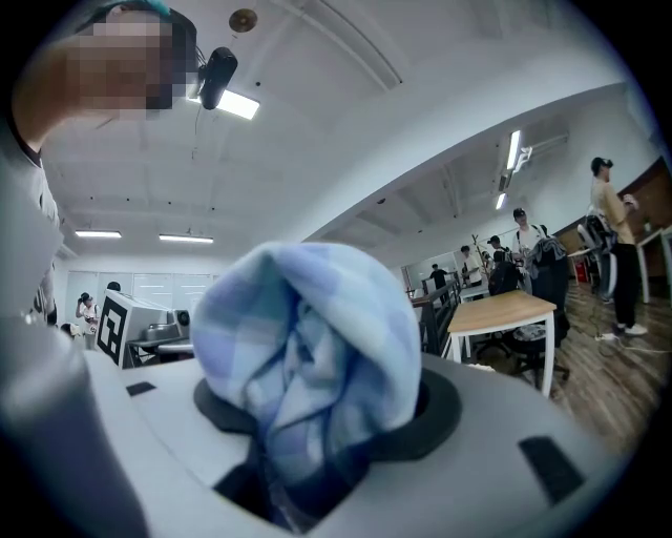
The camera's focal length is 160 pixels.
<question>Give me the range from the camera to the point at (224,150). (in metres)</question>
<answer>1.876</answer>
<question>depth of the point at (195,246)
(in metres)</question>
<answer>3.524</answer>
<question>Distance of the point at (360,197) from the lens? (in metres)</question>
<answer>1.609</answer>
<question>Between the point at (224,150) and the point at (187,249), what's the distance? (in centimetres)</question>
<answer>294.1</answer>
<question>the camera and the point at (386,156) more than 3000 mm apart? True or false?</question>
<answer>false</answer>
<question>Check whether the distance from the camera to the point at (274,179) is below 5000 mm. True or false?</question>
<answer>true</answer>
